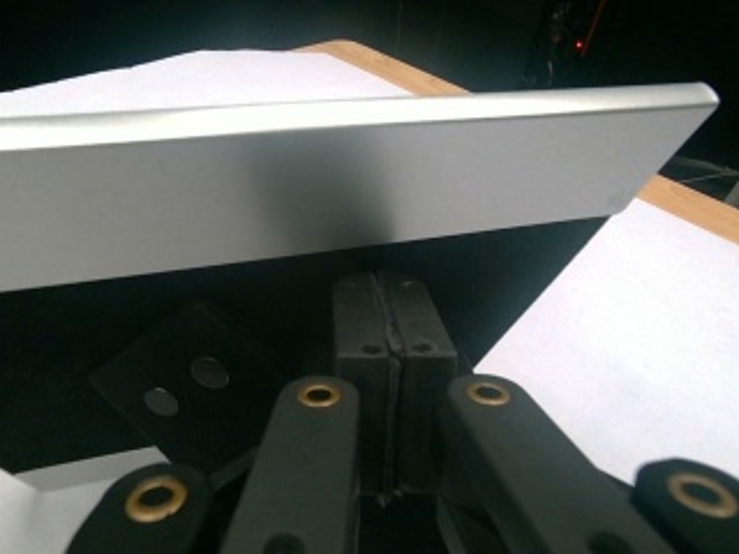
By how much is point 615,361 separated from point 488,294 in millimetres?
142

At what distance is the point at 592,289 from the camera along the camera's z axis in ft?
0.94

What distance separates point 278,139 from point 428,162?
31mm

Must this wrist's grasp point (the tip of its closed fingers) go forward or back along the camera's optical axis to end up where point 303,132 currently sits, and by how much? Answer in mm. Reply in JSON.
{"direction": "back", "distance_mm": 29}

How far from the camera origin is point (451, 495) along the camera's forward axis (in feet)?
0.24

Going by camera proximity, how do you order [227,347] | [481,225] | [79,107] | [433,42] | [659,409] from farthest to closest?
[433,42] > [79,107] > [659,409] > [481,225] > [227,347]

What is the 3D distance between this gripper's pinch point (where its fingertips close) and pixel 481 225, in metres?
0.03

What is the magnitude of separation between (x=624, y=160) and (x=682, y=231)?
26.9 centimetres

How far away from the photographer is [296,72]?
0.46 metres

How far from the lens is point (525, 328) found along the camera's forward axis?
259 millimetres

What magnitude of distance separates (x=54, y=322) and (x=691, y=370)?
0.27m

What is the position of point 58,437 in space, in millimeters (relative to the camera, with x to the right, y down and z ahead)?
(-95, 49, 146)

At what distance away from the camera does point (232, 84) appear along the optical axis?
0.42 metres

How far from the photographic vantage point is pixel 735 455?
0.22 meters

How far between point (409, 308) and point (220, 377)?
0.142ft

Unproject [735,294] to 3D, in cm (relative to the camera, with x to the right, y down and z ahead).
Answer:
(20.7, 1.0, 29.9)

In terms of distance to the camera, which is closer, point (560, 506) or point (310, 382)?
point (560, 506)

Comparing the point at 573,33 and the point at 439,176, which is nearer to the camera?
the point at 439,176

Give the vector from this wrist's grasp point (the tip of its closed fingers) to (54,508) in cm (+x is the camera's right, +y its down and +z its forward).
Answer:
(-10.9, 7.4, 5.2)

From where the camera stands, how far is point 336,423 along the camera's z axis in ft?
0.20

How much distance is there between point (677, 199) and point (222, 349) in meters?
0.41

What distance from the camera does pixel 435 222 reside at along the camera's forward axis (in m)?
0.12

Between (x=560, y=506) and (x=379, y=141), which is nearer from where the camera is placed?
(x=560, y=506)

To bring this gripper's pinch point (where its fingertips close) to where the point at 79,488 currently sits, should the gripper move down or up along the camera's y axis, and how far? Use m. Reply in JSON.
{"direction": "down", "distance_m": 0.069}

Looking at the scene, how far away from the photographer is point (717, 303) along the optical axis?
0.29m

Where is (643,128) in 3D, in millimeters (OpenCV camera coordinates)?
(56, -31, 107)

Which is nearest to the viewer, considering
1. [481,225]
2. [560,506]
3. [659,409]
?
[560,506]
